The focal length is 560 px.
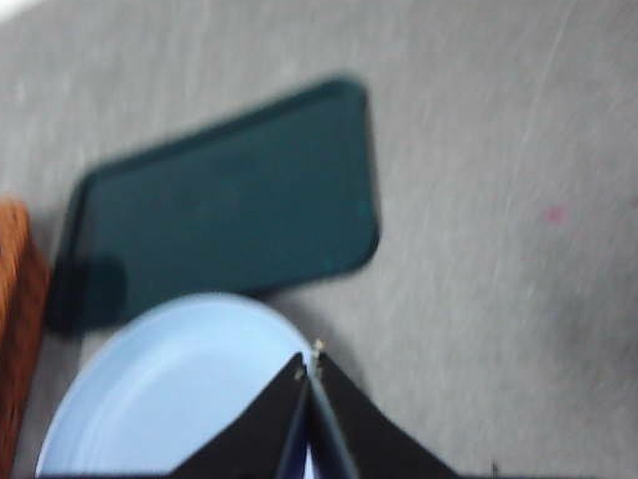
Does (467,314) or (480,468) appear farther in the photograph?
(467,314)

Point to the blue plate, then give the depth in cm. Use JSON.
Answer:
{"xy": [171, 384], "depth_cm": 34.1}

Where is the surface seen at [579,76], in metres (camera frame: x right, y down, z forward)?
(0.151, -0.094, 0.331)

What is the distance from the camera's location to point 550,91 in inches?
13.20

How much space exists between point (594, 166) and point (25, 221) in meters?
0.367

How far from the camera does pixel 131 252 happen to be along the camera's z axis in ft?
1.353

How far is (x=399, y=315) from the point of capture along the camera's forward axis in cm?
30.9

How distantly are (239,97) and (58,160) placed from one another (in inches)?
7.70

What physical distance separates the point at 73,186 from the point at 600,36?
0.406 m

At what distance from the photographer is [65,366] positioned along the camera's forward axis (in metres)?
0.393

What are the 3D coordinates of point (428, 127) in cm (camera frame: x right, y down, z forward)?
(7.0, -7.2, 36.1)

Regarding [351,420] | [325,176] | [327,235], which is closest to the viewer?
[351,420]

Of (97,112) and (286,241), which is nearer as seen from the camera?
(286,241)

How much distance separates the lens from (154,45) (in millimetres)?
548

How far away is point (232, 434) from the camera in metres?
0.089

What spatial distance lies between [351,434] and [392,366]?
21.3 centimetres

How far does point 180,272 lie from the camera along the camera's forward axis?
0.382 m

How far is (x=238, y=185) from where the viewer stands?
39.8 cm
